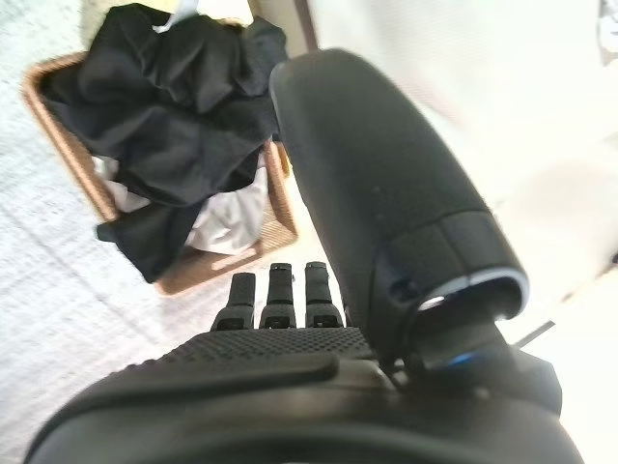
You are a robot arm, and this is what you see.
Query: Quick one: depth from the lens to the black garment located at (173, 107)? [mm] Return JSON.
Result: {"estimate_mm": 450}
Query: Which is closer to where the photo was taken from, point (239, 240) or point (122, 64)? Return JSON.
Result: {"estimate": "point (122, 64)"}
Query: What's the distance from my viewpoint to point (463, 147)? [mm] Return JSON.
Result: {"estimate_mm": 419}
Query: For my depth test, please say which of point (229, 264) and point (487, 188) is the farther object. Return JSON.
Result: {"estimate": "point (229, 264)"}
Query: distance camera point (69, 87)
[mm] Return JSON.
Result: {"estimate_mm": 413}
